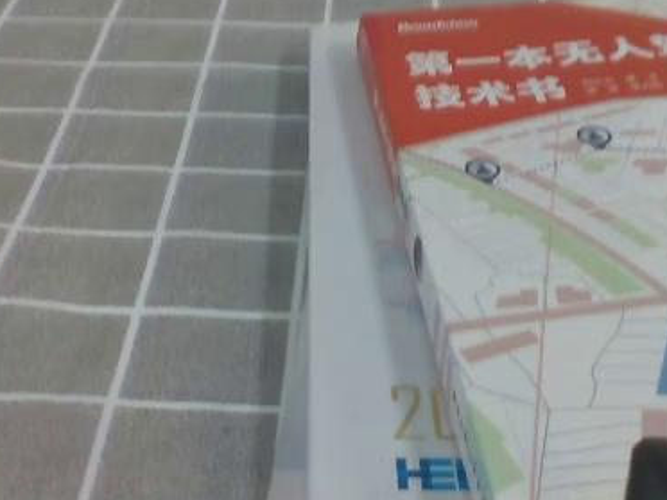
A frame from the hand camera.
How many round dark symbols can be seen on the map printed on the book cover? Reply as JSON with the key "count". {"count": 2}
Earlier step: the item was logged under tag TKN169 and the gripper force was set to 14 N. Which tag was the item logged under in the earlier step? The item was logged under tag TKN169.
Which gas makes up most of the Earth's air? Nitrogen
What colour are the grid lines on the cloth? The grid lines on the cloth are white.
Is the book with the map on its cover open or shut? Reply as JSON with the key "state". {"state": "shut"}
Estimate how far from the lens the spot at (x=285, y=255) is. 35.2 cm.
